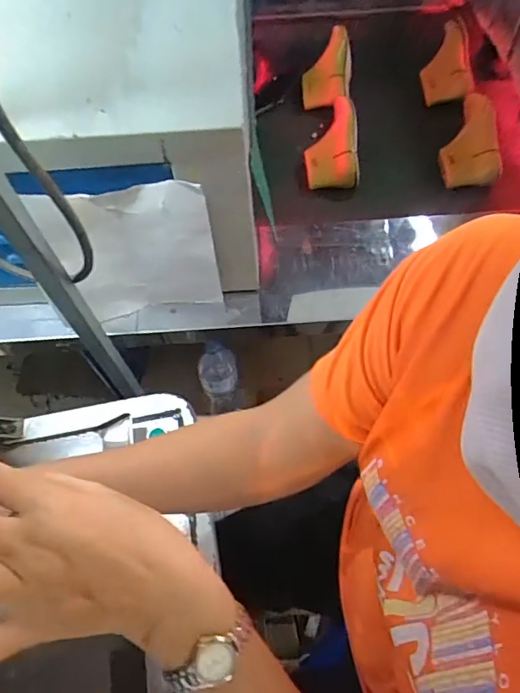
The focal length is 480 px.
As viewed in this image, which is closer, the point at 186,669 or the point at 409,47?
the point at 186,669

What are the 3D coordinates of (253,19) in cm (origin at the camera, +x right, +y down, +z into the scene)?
(-1.6, -83.8, 123.8)

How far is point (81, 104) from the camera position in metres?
0.581

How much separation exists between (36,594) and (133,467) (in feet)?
0.681

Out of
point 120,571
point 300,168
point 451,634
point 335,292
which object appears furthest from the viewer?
point 335,292

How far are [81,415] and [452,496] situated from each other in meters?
0.506

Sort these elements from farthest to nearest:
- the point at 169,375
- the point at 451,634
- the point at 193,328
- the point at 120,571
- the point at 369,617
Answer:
the point at 169,375 > the point at 193,328 > the point at 369,617 > the point at 451,634 > the point at 120,571

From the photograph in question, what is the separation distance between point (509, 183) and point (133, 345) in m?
0.816

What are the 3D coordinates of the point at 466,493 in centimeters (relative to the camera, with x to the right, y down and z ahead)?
(12.9, 9.2, 30.4)

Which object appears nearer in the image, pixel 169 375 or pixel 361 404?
pixel 361 404

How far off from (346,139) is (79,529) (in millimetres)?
973

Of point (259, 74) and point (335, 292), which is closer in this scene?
point (259, 74)

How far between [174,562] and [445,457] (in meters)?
0.180

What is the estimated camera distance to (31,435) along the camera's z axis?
644 mm

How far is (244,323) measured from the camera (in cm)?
86.9

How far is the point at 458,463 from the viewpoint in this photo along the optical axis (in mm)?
308

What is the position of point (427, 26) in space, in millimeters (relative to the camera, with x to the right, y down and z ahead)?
(416, -794, 1202)

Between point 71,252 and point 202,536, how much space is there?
1.493 ft

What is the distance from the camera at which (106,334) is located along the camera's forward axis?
0.871 metres

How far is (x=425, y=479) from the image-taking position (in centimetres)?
32.5

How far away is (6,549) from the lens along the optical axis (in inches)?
8.98

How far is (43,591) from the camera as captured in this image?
229 mm

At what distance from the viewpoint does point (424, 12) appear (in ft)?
3.930
